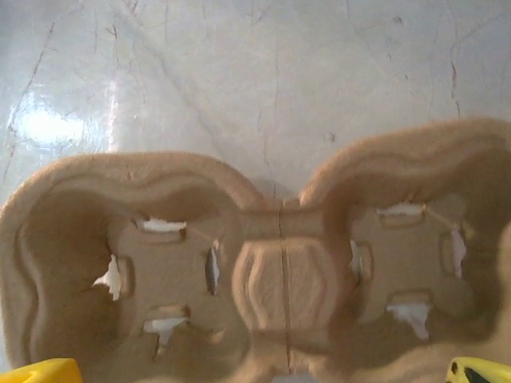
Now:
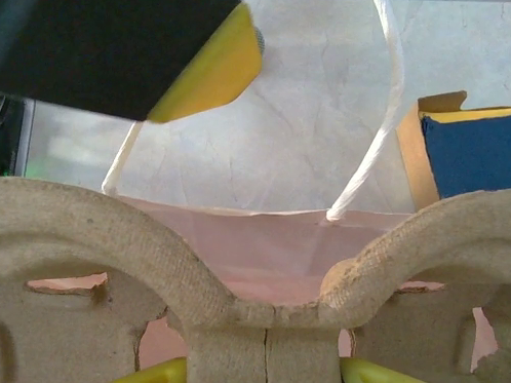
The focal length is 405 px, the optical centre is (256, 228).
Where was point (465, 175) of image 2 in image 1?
out of view
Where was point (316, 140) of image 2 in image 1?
out of view
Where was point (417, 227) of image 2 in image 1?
moved
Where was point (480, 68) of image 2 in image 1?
out of view
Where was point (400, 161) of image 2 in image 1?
out of view
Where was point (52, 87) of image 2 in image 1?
out of view
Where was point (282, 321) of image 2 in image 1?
moved
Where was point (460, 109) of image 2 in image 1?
out of view
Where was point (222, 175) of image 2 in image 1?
out of view
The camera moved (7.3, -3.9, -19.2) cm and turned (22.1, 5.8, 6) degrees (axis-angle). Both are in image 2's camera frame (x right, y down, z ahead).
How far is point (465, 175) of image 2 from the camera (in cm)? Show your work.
Match in image 1: out of view, so can't triangulate
Depth by eye ~ 40.3 cm
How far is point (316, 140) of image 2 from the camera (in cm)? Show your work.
Match in image 1: out of view, so can't triangulate
Depth by eye ~ 44.6 cm
